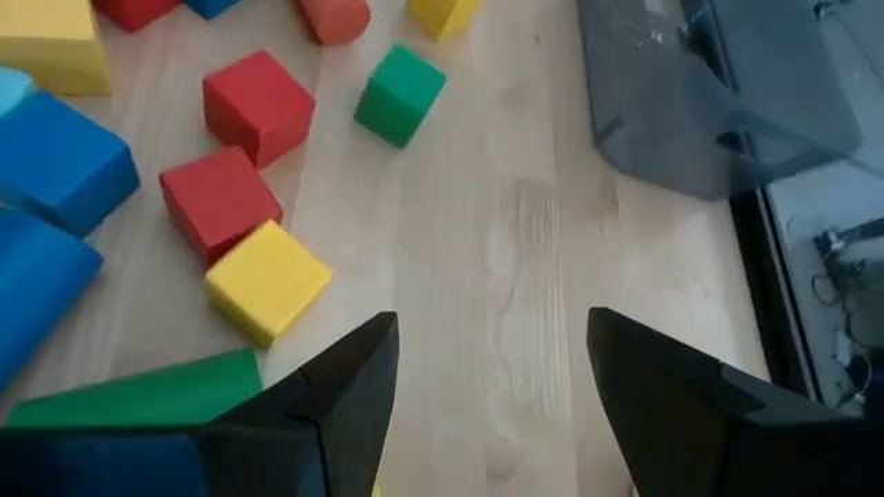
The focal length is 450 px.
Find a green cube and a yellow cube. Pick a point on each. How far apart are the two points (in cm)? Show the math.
Green cube: at (402, 91), depth ≈ 19.9 cm
Yellow cube: at (270, 280), depth ≈ 14.8 cm
Difference across the image ≈ 9.0 cm
Depth difference = 19.9 − 14.8 = 5.1 cm
Straight-line distance = √(difference across the image² + depth difference²) = √(9.0² + 5.1²) = 10.3 cm
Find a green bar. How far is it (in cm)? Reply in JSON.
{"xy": [140, 394], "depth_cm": 12.7}
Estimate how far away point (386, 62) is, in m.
0.201
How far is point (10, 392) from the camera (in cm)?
13.5
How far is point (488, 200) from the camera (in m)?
0.237
